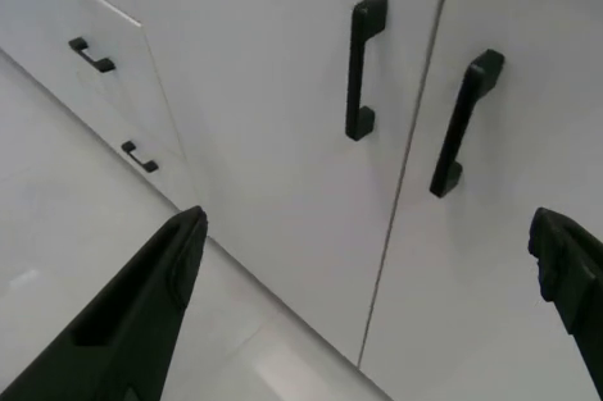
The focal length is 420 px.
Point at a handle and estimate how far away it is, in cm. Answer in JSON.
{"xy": [485, 68], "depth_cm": 21.5}
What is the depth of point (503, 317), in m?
0.339
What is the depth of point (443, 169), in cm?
26.2
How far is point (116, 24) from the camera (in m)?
0.564
